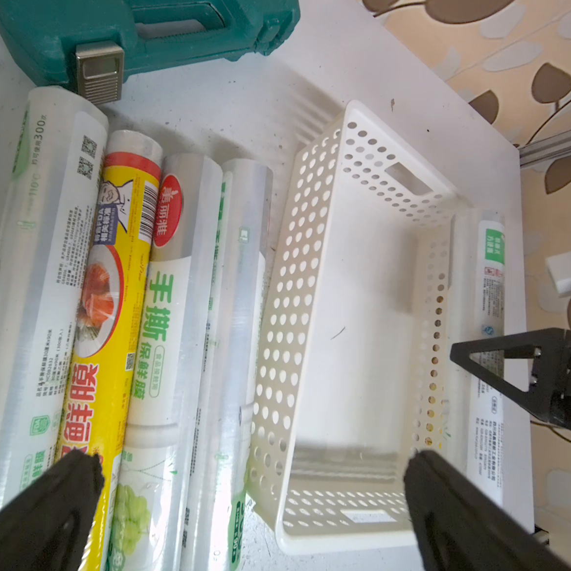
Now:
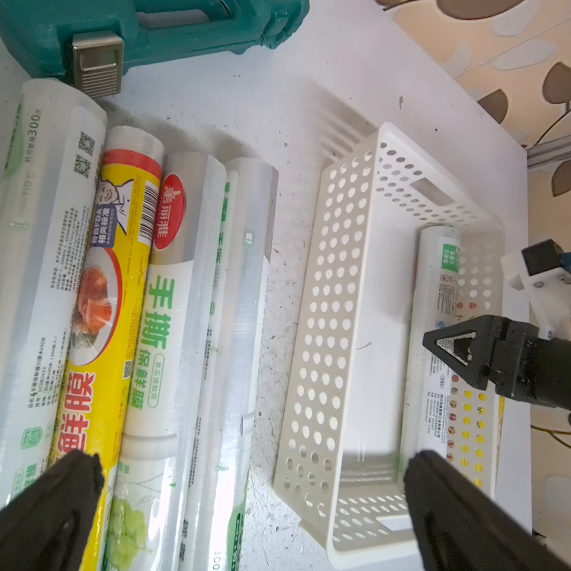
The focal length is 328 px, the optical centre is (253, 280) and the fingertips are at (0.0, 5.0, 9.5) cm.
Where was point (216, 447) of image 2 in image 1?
[216, 437]
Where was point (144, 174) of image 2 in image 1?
[143, 175]
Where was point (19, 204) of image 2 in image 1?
[26, 204]
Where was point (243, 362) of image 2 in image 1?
[241, 354]
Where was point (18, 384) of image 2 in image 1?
[27, 374]
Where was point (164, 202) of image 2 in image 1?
[162, 201]
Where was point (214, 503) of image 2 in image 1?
[215, 491]
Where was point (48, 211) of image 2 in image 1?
[53, 210]
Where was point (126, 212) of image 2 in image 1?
[126, 211]
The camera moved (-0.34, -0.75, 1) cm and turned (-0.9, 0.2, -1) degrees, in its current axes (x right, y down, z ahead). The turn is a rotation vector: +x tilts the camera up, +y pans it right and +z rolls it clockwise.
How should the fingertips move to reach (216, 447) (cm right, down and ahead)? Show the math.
Match in image 1: (216, 437)
Lens distortion: small
Corrected for the turn = (216, 437) rotated by (0.9, -0.2, 1) degrees = (212, 430)
Parallax in y = 430 − 447 = -17 px
Pixels from centre = 430 − 280 = 150 px
Depth = (focal length × move down − pixels from centre × move ahead) ÷ parallax = (328 × (-0.75) − 150 × 1) ÷ (-17) = (-246 − 150) ÷ (-17) = -396 ÷ (-17) = 23.3 cm
Right of the camera ≈ -2.6 cm
Down from the camera ≈ 11.1 cm
From the fingertips = (right, down, depth) − fingertips = (-2.6, 11.1, 23.3) − (0.0, 5.0, 9.5) = (-2.6, 6.1, 13.8) cm
Would closing now pinch that exact spot? no
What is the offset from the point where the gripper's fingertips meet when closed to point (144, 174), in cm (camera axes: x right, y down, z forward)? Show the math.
Match in image 1: (143, 175)
Lens distortion: small
Corrected for the turn = (143, 175) rotated by (0.9, -0.2, 1) degrees = (143, 167)
Parallax in y = 167 − 174 = -7 px, too small to triangulate
Depth by eye ≈ 22.0 cm
Right of the camera ≈ -7.3 cm
Down from the camera ≈ -6.6 cm
From the fingertips = (right, down, depth) − fingertips = (-7.3, -6.6, 22.0) − (0.0, 5.0, 9.5) = (-7.3, -11.6, 12.5) cm
Would closing now pinch that exact spot? no
